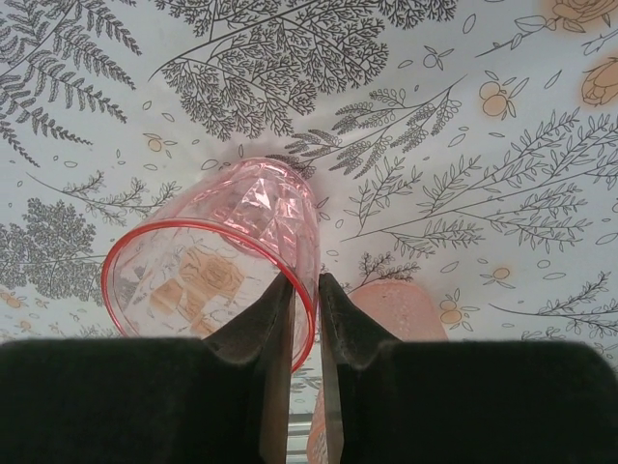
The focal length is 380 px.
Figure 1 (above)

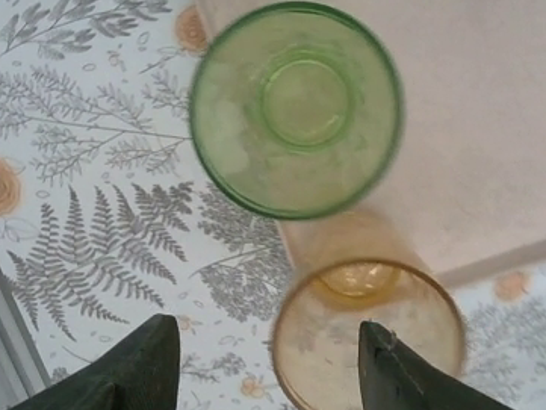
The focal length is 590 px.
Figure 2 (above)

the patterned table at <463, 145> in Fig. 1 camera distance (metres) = 0.185
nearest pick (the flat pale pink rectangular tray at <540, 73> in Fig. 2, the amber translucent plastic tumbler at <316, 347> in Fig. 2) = amber translucent plastic tumbler
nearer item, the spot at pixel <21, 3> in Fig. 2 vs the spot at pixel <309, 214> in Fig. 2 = spot at pixel <309, 214> in Fig. 2
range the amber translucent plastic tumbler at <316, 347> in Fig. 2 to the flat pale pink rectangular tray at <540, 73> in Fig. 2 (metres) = 0.214
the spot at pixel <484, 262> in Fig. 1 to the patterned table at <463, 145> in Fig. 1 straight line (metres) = 0.072
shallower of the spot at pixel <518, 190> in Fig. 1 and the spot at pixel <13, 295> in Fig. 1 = spot at pixel <518, 190> in Fig. 1
